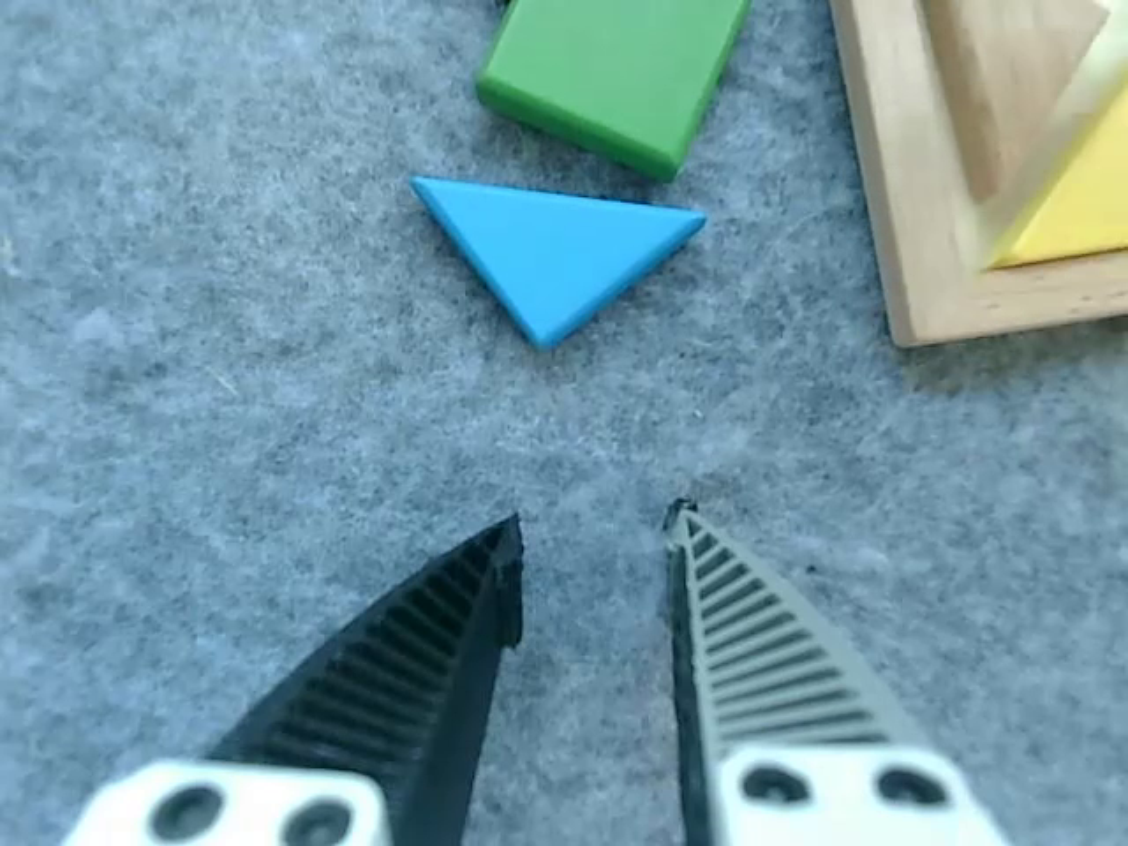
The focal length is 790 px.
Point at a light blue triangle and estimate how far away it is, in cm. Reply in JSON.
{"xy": [556, 252], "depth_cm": 12.2}
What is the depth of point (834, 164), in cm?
13.1
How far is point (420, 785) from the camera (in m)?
0.080
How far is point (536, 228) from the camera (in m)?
0.122
